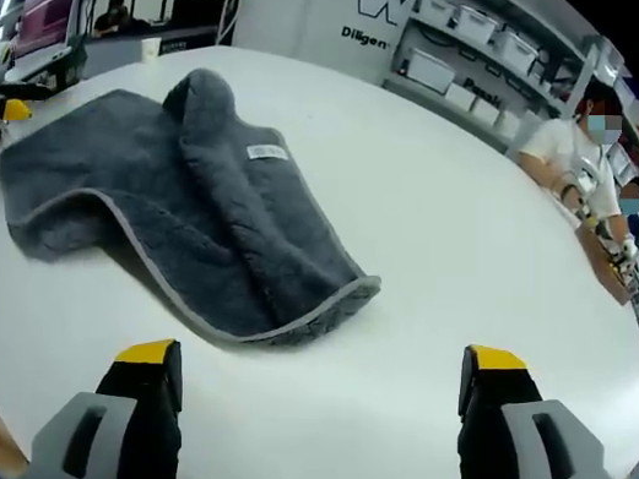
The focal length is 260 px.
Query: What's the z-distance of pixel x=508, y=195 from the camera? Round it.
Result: 0.52 m.
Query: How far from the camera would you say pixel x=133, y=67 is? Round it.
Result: 0.51 m.
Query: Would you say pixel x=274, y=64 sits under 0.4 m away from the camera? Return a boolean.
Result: False
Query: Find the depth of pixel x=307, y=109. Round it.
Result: 0.48 m.
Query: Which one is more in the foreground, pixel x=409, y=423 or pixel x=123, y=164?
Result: Pixel x=409, y=423.
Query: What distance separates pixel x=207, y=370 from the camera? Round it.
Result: 0.14 m.
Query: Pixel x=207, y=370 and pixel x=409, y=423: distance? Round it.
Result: 0.15 m.
